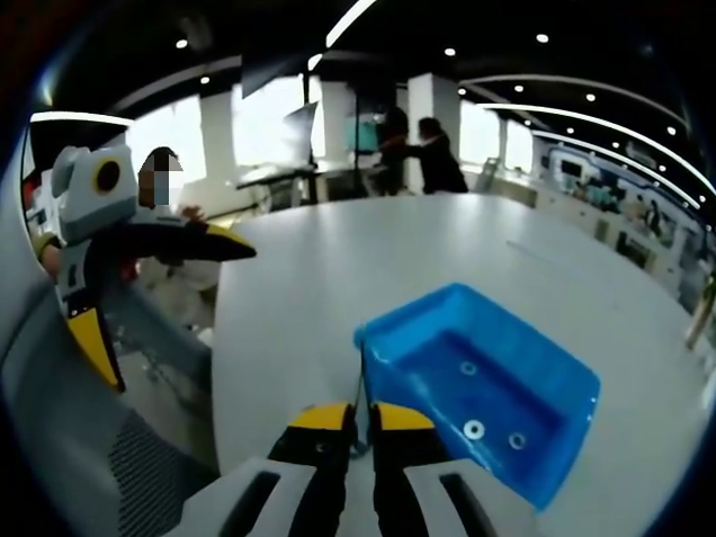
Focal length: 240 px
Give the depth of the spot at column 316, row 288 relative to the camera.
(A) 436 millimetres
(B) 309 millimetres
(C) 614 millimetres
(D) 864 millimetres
(B)
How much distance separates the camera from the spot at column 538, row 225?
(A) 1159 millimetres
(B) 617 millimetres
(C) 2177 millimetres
(B)
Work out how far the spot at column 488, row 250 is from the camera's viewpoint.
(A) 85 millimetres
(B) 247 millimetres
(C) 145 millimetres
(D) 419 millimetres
(D)
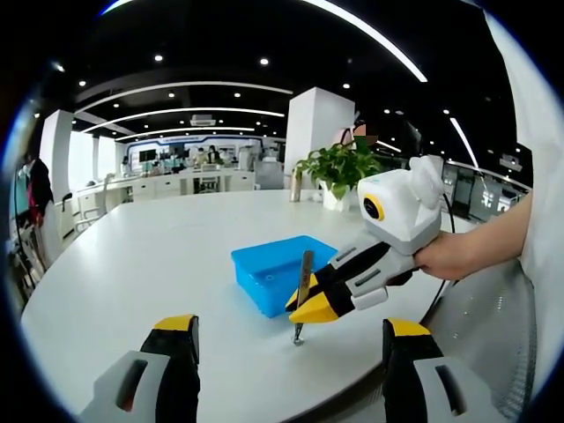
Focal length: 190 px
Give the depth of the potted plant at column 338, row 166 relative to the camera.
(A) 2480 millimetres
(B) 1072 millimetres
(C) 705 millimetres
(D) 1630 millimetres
(C)
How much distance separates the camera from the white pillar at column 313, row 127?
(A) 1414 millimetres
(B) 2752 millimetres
(B)
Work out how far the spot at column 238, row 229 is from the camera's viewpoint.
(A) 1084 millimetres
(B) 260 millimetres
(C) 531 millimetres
(C)
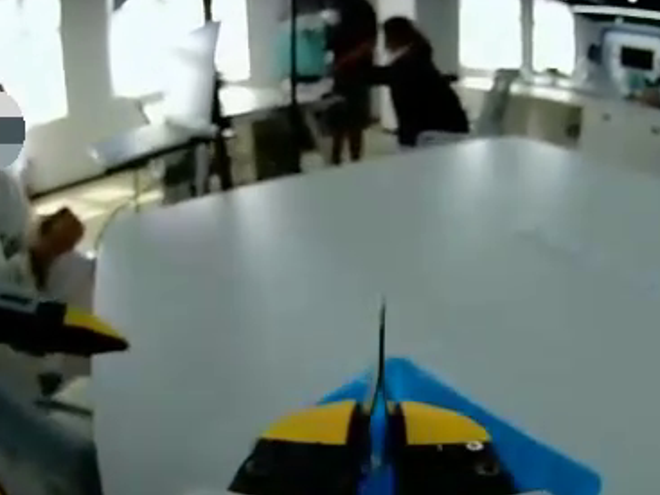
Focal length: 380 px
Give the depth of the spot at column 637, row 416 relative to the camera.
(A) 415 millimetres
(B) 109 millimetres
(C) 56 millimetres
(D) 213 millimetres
(D)
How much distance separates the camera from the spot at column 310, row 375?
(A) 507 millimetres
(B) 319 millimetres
(B)
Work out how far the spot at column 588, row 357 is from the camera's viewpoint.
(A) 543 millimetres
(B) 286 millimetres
(B)
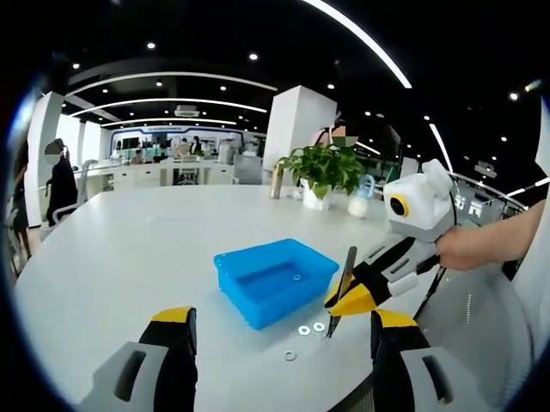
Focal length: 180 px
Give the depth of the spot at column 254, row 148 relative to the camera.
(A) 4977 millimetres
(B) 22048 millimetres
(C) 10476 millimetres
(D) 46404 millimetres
(A)
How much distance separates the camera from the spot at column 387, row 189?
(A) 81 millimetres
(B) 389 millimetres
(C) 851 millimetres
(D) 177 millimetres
(D)
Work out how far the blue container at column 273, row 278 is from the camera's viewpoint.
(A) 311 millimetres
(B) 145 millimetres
(A)
